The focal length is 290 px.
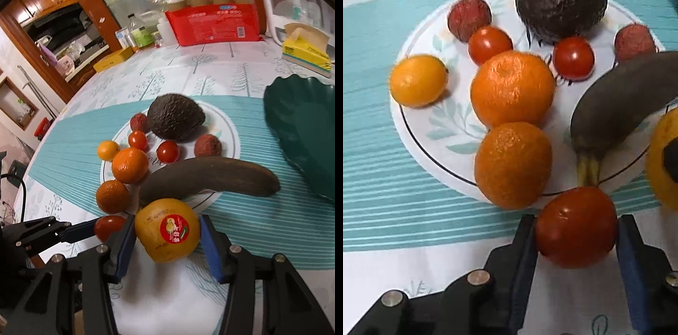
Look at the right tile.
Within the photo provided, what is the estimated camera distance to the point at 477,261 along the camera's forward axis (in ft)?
0.464

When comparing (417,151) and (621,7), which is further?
(621,7)

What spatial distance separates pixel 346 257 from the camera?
144 mm

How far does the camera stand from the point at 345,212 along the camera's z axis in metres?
0.154

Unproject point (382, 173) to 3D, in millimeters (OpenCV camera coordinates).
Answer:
(-77, 4, 162)

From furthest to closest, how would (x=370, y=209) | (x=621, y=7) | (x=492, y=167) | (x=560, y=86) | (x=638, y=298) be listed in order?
(x=621, y=7) → (x=560, y=86) → (x=370, y=209) → (x=492, y=167) → (x=638, y=298)

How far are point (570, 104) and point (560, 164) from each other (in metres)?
0.041

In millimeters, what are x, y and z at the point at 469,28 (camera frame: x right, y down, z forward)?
(-31, -92, 181)

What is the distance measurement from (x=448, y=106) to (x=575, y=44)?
8.7 cm

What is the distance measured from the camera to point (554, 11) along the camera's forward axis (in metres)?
0.156

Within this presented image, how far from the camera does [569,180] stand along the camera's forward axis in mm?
155

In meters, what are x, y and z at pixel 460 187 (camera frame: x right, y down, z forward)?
(-0.027, 0.011, 0.157)

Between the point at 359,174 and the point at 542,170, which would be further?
the point at 359,174

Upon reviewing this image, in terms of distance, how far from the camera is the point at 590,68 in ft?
0.548

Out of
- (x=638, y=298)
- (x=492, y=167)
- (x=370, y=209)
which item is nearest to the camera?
(x=638, y=298)

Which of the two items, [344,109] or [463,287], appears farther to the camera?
[344,109]

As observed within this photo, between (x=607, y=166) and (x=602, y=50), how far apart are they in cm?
9.2

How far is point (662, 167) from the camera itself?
0.356 feet

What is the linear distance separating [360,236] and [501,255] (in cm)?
9.8

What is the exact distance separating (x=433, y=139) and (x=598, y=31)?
0.145 meters

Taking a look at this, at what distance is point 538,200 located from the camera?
0.151 m

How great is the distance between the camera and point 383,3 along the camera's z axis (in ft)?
0.745

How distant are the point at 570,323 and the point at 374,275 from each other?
0.344 ft
